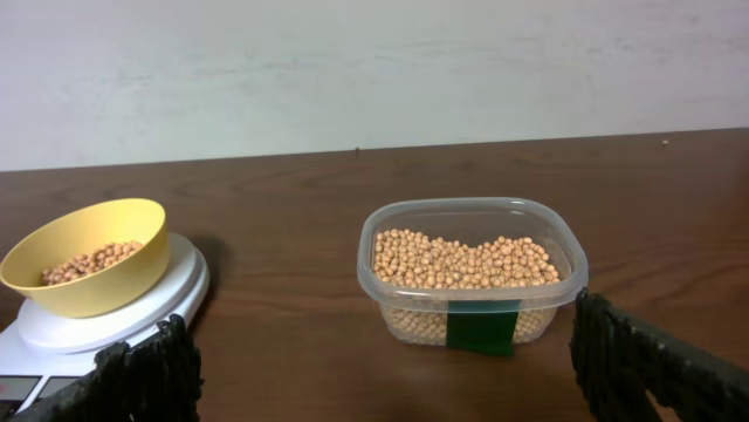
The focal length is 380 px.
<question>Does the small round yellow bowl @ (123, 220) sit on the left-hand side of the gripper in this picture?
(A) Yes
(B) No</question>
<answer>A</answer>
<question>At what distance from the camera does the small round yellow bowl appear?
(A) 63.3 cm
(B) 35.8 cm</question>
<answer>B</answer>
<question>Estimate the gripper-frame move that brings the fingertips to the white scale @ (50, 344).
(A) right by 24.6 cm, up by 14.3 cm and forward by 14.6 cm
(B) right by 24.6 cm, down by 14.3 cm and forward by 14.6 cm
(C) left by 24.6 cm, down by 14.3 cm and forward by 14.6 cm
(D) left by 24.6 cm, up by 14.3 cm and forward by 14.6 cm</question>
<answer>C</answer>
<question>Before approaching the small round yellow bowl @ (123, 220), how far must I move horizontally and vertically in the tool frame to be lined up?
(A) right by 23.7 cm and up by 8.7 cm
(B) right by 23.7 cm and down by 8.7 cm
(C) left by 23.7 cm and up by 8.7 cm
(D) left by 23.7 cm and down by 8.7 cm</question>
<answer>D</answer>
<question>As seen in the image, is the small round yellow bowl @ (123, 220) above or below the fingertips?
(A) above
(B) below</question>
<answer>A</answer>
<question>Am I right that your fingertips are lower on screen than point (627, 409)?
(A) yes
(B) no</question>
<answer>B</answer>
